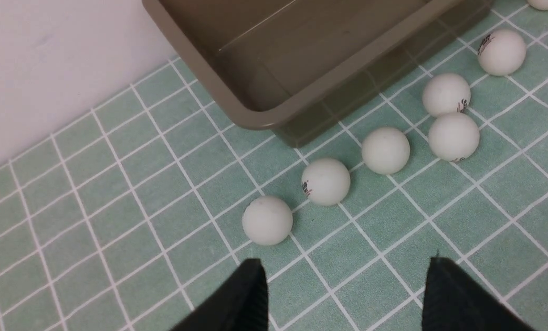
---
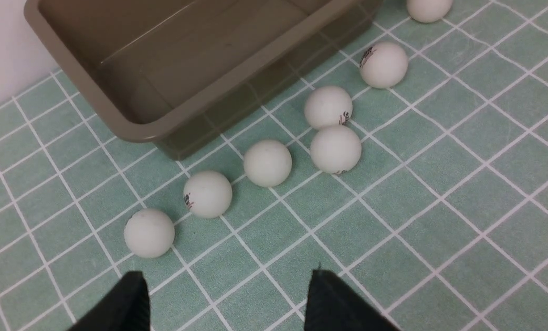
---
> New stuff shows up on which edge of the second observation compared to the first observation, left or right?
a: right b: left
a: right
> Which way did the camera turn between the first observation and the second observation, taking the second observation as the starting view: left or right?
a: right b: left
b: left
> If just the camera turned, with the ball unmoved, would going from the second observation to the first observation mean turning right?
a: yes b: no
b: no
